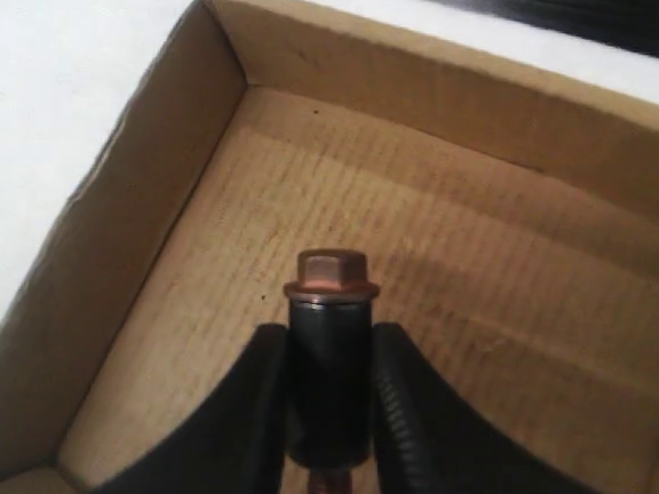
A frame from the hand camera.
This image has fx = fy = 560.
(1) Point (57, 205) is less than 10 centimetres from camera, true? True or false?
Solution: false
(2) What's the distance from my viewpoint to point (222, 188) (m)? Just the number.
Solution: 0.176
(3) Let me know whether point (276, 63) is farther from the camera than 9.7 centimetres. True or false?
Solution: true
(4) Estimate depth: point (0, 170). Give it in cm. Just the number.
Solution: 19.3
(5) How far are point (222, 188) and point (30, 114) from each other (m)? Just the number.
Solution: 0.079
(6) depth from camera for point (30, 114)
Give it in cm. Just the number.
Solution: 19.5
